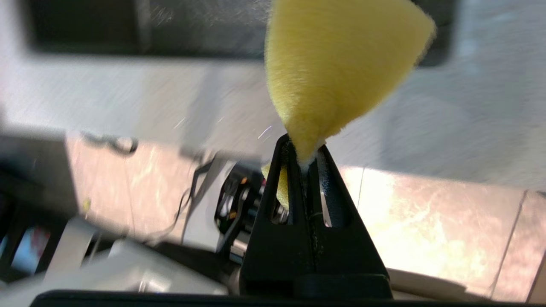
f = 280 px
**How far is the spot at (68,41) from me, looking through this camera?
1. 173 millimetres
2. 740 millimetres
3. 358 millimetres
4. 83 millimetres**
3

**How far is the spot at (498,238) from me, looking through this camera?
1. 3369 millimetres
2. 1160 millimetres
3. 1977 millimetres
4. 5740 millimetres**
2

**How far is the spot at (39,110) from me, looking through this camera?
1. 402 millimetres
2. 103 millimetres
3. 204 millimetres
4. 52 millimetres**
1

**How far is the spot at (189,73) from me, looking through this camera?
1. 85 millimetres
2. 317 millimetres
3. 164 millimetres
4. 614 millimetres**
2

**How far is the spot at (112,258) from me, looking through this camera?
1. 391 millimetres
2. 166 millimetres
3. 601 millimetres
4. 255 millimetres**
1

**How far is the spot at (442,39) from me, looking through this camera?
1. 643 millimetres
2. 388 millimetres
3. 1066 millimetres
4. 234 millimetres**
4

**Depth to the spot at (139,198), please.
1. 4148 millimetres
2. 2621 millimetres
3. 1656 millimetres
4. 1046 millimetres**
3

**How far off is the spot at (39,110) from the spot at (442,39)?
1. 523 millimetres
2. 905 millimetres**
1

